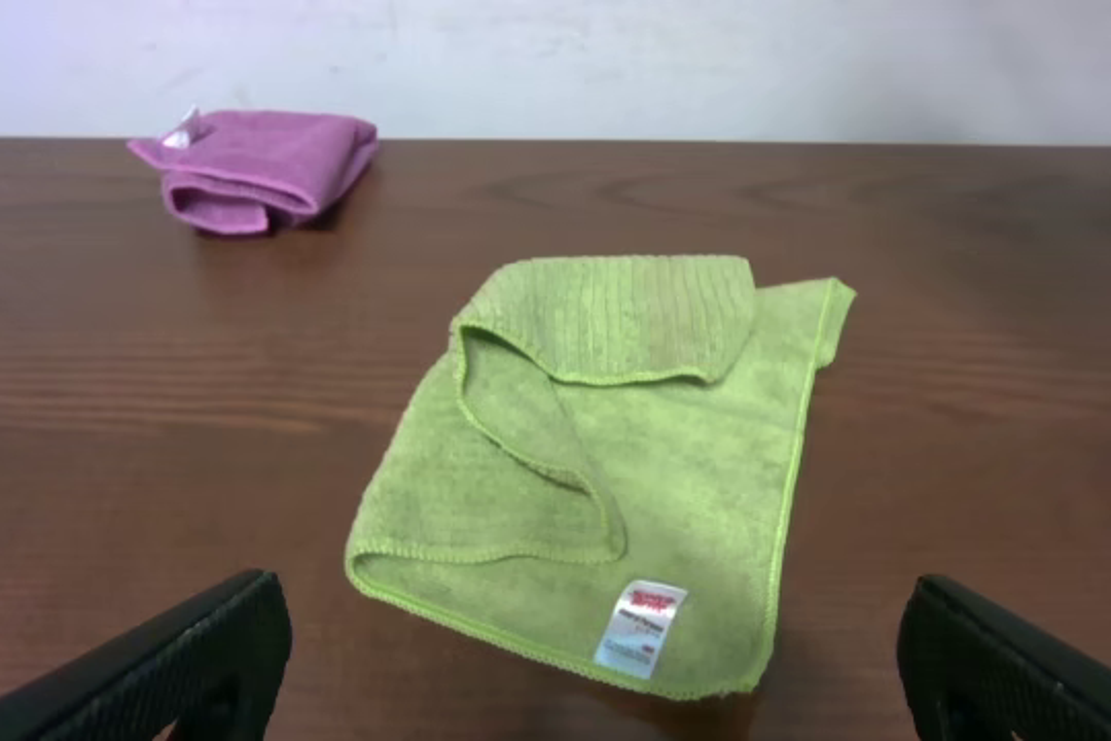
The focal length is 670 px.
- the cloth seen at <591, 466> distance from viewpoint: 29.9 cm
- the small white tag seen at <651, 600> distance from viewpoint: 25.3 cm
- true width of the cloth seen at <591, 466>: 17.5 cm
- longest extent of the small white tag seen at <651, 600>: 3.6 cm
- d(the cloth seen at <591, 466>, the small white tag seen at <651, 600>): 6.8 cm
- the small white tag seen at <651, 600> width, estimated: 2.1 cm
